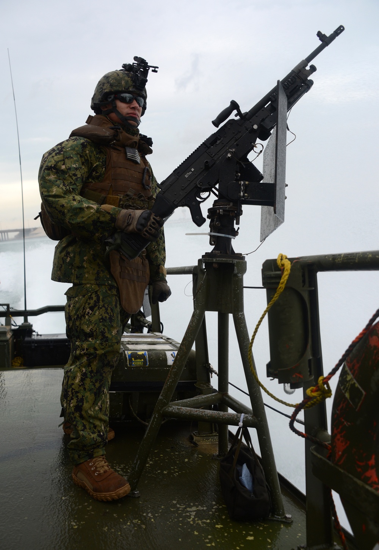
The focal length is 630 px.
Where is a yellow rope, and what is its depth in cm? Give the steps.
Position in the image: (310, 391)
Opposite edges: (277, 256), (304, 408)
Size in the image = √((304 - 277)² + (408 - 256)²) = 154 px
Actual size ≈ 43.7 cm
Distance = focal length × actual size / size in the image = 630 × 43.7 / 154 = 178.8 cm
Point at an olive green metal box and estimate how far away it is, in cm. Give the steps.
Position in the image: (147, 375)
Opposite edges: (110, 418), (175, 341)
Size in the image = √((175 - 110)² + (418 - 341)²) = 101 px
Actual size ≈ 48.3 cm
Distance = focal length × actual size / size in the image = 630 × 48.3 / 101 = 301.3 cm
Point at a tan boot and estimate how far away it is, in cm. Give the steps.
Position in the image: (100, 479)
Opposite edges: (74, 467), (127, 494)
Size in the image = √((127 - 74)² + (494 - 467)²) = 59 px
Actual size ≈ 22.7 cm
Distance = focal length × actual size / size in the image = 630 × 22.7 / 59 = 242.4 cm
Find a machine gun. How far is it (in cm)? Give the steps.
Position in the image: (234, 165)
Opposite edges: (130, 259), (343, 28)
Size in the image = √((343 - 130)² + (259 - 28)²) = 314 px
Actual size ≈ 130.7 cm
Distance = focal length × actual size / size in the image = 630 × 130.7 / 314 = 262.2 cm
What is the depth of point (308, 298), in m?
1.971
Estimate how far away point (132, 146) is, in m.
2.838
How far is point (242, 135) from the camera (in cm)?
266.8
